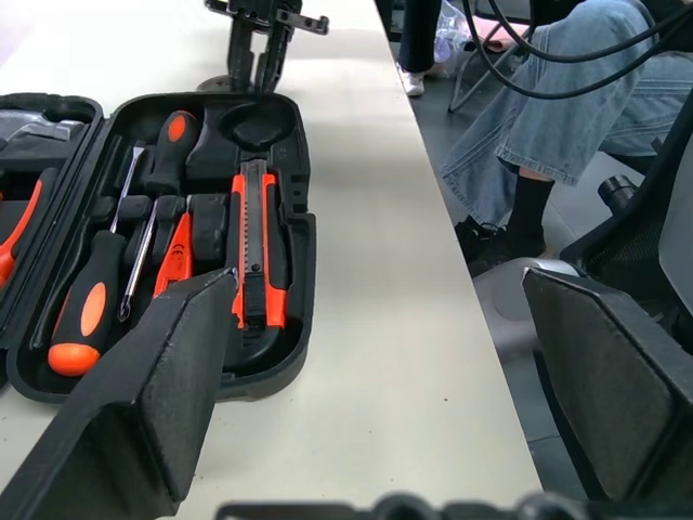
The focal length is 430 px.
the black-and-orange utility knife at pixel (256, 254) distance to camera = 244mm
more distant: pixel (161, 390) or the black-and-orange screwdrivers at pixel (93, 313) = the black-and-orange screwdrivers at pixel (93, 313)
deeper object, pixel (153, 431) vs pixel (60, 215) = pixel (60, 215)
pixel (329, 234) z-depth = 281mm
the black-and-orange screwdrivers at pixel (93, 313) / pixel (153, 431) distance = 179mm
proximity winner pixel (264, 220) vs pixel (653, 439) = pixel (653, 439)
pixel (629, 325) distance from lens = 70mm
